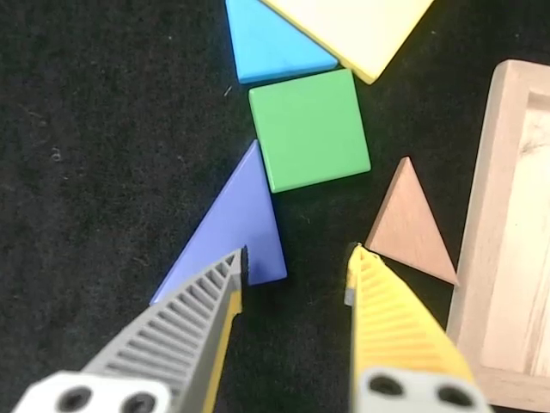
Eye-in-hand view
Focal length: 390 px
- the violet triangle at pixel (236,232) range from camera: 13.1 cm
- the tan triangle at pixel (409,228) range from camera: 13.5 cm
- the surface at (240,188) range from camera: 13.1 cm
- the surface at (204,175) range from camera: 14.0 cm
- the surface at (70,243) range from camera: 13.9 cm
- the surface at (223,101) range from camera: 14.0 cm
